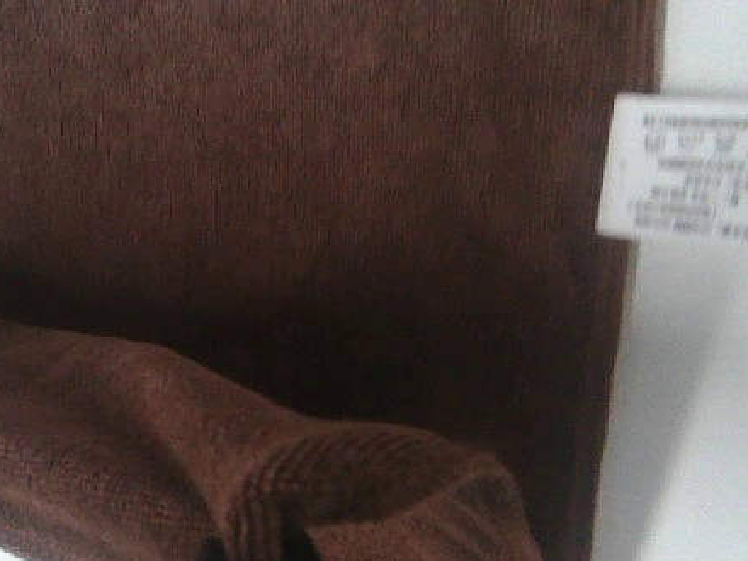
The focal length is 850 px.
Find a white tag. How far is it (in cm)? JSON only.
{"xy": [697, 165], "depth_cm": 15.3}
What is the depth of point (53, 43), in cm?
24.4
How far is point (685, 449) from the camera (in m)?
0.161
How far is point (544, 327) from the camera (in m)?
0.173
